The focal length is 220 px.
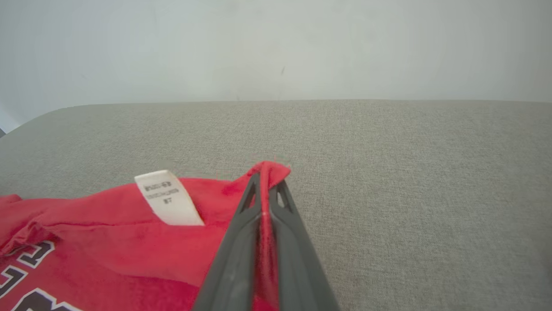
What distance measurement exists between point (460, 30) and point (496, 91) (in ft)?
0.49

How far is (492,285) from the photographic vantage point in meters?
0.12

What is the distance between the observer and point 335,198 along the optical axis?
189 mm

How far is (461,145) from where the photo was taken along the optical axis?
0.747 ft

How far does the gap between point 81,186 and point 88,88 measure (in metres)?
0.58

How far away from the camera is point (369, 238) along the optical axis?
0.16m

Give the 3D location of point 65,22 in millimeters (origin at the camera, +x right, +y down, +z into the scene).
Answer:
(-530, -335, 548)

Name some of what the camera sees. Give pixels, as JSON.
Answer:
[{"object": "label", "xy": [168, 197]}]

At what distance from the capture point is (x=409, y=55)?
0.44 meters

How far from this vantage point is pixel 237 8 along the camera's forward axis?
1.506ft

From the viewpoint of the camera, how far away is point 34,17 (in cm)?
55.3

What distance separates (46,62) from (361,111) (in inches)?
34.52

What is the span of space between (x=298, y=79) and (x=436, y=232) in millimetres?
426

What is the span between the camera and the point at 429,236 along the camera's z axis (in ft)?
0.50

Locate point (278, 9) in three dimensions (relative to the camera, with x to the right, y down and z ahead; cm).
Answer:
(0.4, -27.9, 44.5)

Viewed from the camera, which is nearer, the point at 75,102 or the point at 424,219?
the point at 424,219

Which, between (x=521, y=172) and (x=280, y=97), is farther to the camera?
(x=280, y=97)

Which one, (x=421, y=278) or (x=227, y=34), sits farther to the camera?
(x=227, y=34)
